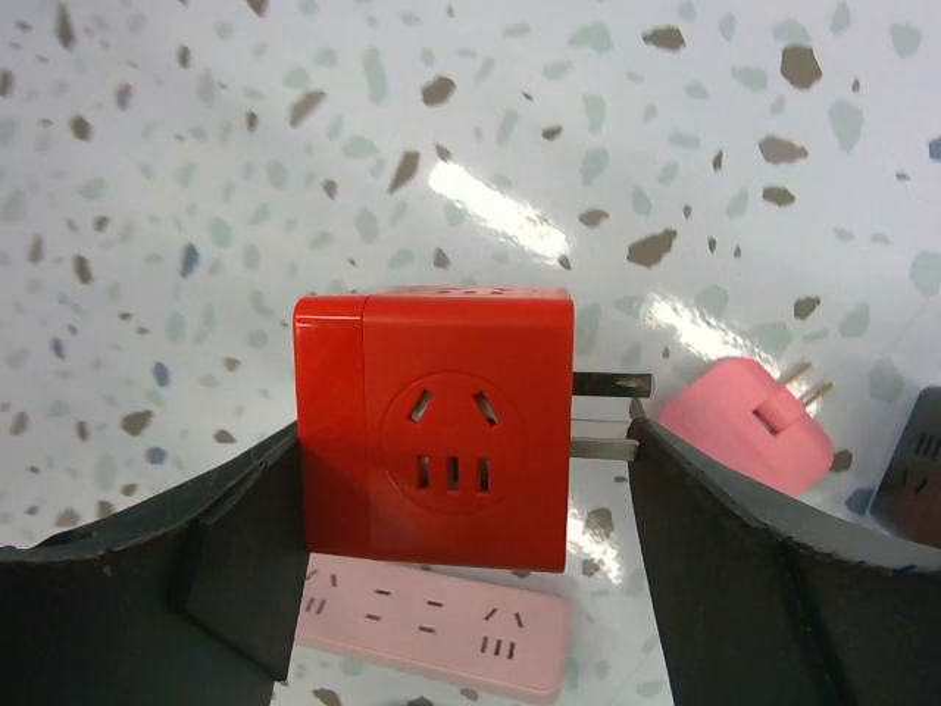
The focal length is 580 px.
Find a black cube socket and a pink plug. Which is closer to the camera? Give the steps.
Black cube socket: pixel (906, 506), depth: about 20.8 cm
Pink plug: pixel (740, 415), depth: about 25.4 cm
Compare the depths: 20.8 < 25.4
Answer: black cube socket
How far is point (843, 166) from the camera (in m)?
0.255
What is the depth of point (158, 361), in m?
0.360
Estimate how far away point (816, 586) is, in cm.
6.1
